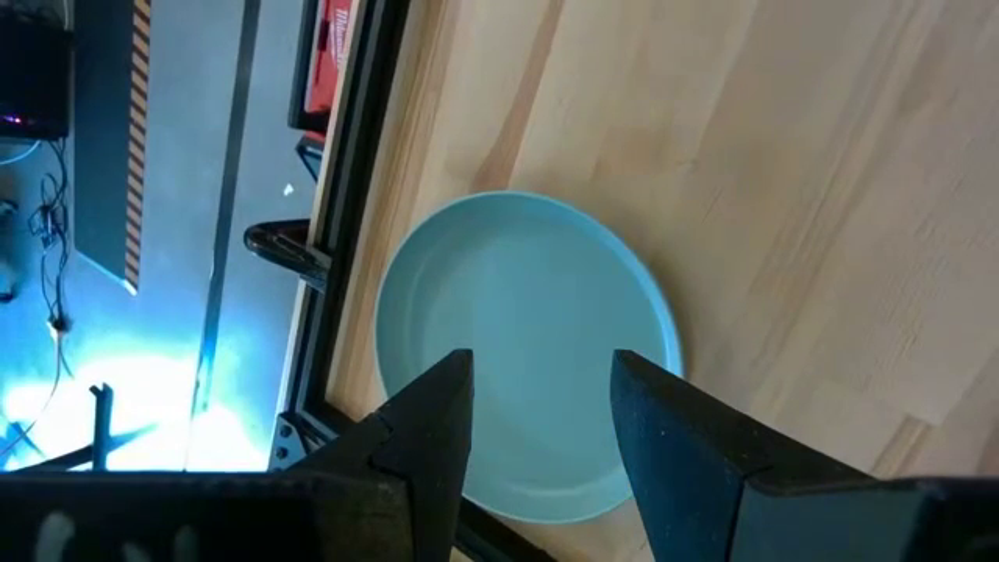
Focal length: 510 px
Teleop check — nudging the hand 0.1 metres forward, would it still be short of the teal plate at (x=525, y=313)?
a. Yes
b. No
a.
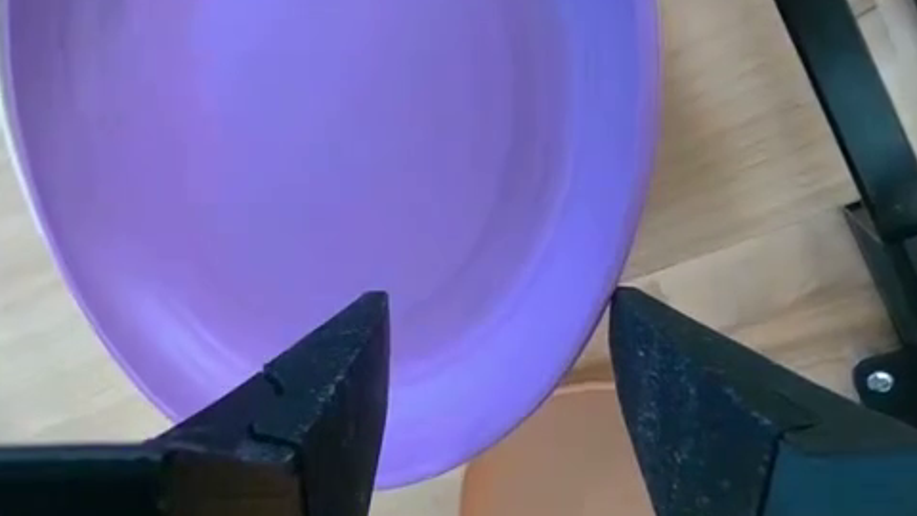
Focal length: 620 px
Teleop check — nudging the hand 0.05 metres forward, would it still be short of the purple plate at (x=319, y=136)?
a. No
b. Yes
b.
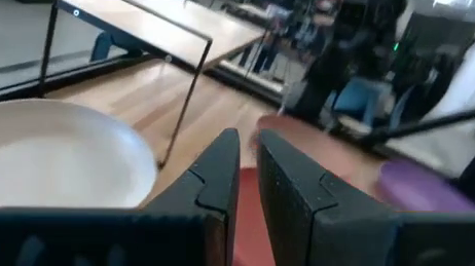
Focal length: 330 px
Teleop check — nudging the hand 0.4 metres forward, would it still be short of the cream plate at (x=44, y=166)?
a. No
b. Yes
a.
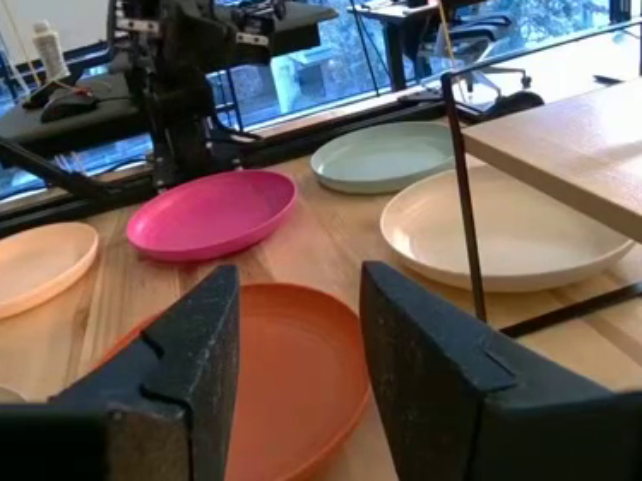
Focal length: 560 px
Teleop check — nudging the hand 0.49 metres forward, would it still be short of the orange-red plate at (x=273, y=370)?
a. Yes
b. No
b.
